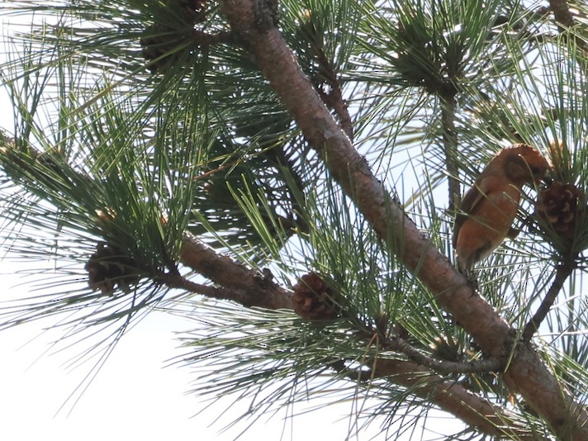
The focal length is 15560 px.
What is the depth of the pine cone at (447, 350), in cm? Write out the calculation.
Opposite edges: (432, 352), (462, 352)
Actual size ≈ 2.9 cm
Apparent size = 462 - 432 = 30 px
Distance from the camera = focal length · actual size / apparent size = 15560 · 2.9 / 30 = 1504.1 cm
